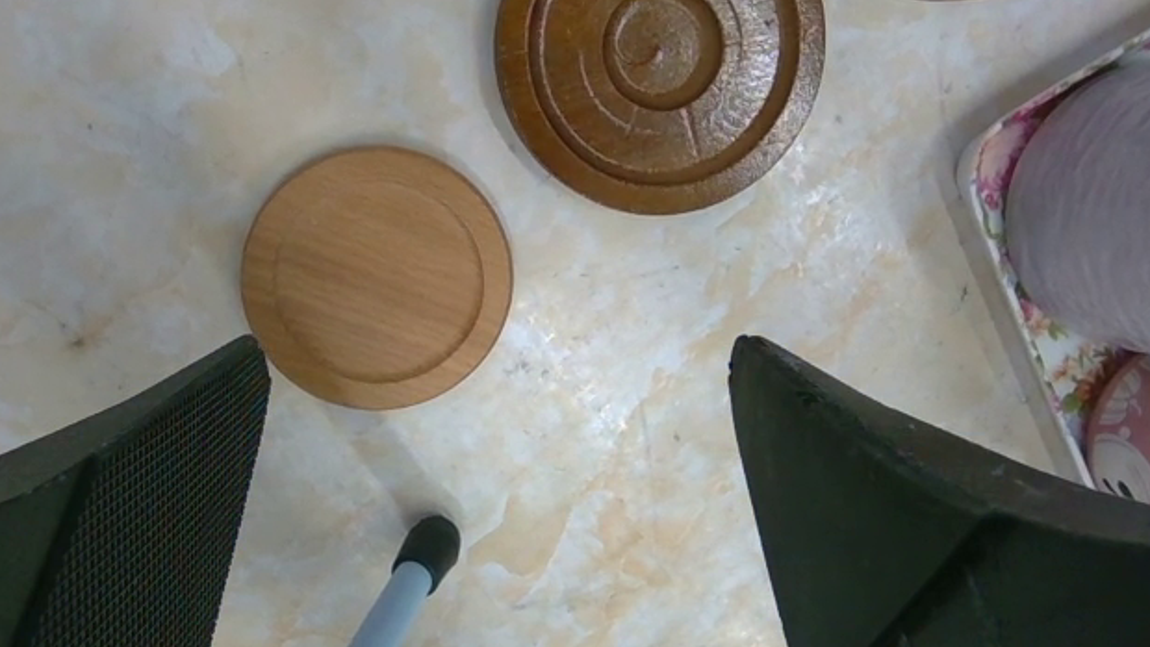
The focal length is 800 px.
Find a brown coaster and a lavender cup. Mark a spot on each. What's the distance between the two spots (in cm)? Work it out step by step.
Brown coaster: pixel (377, 254), depth: about 26.8 cm
Lavender cup: pixel (1136, 212), depth: about 24.0 cm
Gap across the image: about 23.4 cm
Depth gap = 26.8 - 24.0 = 2.8 cm
Distance = sqrt(gap across the image^2 + depth gap^2) = sqrt(23.4^2 + 2.8^2) = 23.6 cm
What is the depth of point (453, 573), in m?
0.299
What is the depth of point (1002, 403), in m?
0.312
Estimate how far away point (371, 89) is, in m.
0.263
